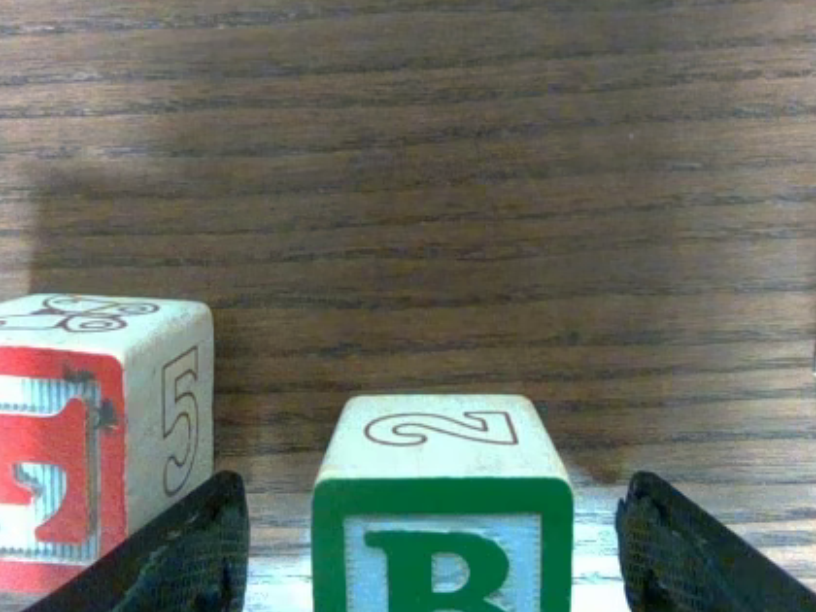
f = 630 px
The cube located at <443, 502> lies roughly 2.7 centimetres from the fingertips.
